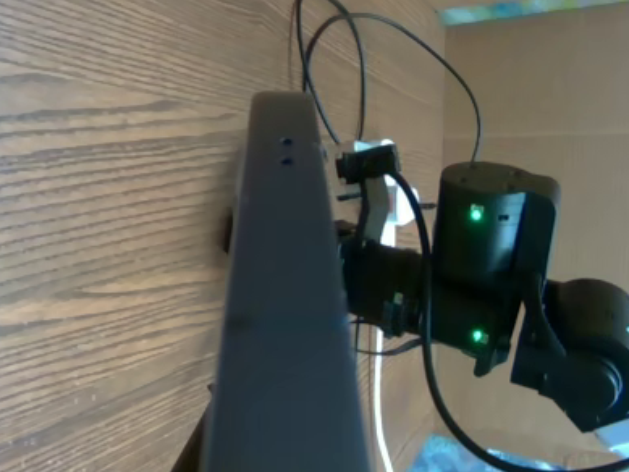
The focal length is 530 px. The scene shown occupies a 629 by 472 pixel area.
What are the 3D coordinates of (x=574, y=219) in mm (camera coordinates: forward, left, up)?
(948, -454, 30)

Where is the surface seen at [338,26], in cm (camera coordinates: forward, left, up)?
(59.4, -2.7, 23.8)

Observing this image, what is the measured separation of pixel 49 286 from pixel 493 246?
257 mm

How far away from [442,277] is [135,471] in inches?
9.49

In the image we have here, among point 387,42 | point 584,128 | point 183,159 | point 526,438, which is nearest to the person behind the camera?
point 183,159

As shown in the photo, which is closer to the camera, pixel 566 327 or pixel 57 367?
pixel 57 367

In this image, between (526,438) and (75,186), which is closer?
(75,186)

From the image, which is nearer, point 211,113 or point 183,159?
point 183,159

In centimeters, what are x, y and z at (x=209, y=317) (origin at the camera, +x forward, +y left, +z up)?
(40.9, 8.3, -6.4)

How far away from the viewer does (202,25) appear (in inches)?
15.08

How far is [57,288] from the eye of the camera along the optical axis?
28.5 centimetres

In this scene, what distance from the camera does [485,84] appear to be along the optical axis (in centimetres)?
99.6

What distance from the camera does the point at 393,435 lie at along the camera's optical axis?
0.84 meters

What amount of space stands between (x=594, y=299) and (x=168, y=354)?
0.924 ft

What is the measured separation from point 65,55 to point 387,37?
54.4 cm

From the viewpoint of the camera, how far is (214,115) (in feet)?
1.32

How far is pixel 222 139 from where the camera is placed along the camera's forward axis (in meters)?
0.41

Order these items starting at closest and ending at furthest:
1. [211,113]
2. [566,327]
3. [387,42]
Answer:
[566,327], [211,113], [387,42]

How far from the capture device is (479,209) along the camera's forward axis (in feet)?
1.04

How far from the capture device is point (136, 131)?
33.1cm

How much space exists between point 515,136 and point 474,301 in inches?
28.57

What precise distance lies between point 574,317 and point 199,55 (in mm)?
306

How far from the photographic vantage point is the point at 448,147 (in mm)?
1038
